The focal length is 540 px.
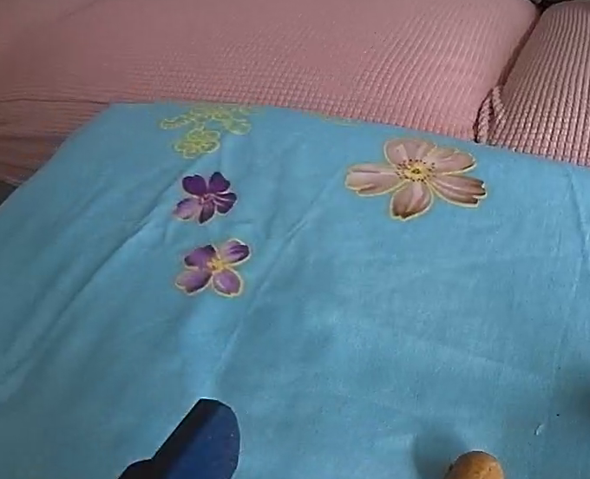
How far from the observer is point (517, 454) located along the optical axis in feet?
0.64

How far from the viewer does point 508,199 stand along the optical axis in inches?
12.12

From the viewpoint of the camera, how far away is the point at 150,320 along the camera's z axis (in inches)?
10.66

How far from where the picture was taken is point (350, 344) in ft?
0.81

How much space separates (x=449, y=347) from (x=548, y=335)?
0.05m

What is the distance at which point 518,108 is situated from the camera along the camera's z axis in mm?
442

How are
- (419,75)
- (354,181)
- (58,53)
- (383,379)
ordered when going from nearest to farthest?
1. (383,379)
2. (354,181)
3. (419,75)
4. (58,53)

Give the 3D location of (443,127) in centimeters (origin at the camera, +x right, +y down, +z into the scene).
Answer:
(12.6, -9.7, 44.2)

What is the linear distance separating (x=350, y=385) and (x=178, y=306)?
0.10 m

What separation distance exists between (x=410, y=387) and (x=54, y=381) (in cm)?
17.8

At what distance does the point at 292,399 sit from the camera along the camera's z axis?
23.0cm

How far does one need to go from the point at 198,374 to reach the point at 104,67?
1.564 feet

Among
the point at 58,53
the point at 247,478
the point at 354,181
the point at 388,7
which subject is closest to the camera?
the point at 247,478

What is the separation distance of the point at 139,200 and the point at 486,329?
0.23m

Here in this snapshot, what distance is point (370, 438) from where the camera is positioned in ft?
0.69

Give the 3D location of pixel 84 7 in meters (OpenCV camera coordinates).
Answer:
(-0.376, -0.373, 0.788)

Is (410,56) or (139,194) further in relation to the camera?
(410,56)

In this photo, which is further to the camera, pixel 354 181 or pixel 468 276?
pixel 354 181

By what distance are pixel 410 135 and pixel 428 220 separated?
0.298ft

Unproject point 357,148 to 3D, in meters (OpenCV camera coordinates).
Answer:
(0.042, -0.062, 0.363)

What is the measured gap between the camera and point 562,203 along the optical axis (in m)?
0.30

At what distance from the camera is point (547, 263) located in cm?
26.7

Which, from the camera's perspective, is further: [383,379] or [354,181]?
[354,181]
